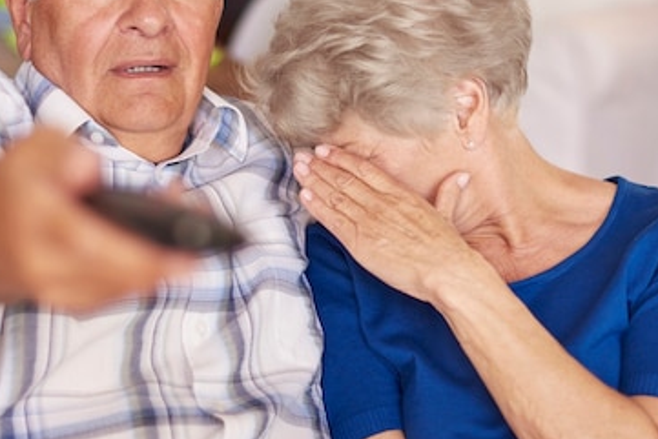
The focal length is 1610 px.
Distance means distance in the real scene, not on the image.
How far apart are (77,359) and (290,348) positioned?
237 millimetres

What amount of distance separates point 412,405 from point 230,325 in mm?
208

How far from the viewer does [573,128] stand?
162 inches

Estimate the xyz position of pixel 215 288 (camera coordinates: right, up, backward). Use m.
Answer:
(-0.12, -0.07, -1.64)

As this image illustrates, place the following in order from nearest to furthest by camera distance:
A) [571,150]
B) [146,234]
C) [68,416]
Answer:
1. [146,234]
2. [68,416]
3. [571,150]

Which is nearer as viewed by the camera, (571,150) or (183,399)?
(183,399)

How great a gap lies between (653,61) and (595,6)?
1.04ft

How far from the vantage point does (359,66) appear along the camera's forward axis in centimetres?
165

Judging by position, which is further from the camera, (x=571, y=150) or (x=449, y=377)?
(x=571, y=150)

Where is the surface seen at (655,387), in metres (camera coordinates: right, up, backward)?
(0.32, -0.17, -1.59)

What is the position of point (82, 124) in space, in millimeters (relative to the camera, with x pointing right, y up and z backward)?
(-254, 98, -1660)

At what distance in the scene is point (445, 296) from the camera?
1588 millimetres

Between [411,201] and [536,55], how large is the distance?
2562mm

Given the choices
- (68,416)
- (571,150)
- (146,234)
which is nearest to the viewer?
(146,234)

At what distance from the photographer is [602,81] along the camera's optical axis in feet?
13.5

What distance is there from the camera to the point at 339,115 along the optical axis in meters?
1.70

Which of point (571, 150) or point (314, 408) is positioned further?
point (571, 150)

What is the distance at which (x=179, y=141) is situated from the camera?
5.72 feet

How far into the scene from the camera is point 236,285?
165 cm

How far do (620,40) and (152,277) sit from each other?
11.1ft

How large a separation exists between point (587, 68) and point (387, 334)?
2.49 metres

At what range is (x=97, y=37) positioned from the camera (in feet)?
5.55

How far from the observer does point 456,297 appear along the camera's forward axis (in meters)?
1.59
